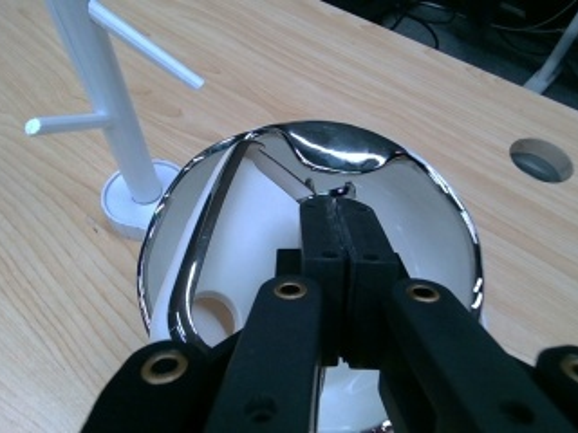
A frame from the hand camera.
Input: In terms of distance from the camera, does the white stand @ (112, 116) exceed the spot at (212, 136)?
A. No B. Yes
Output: A
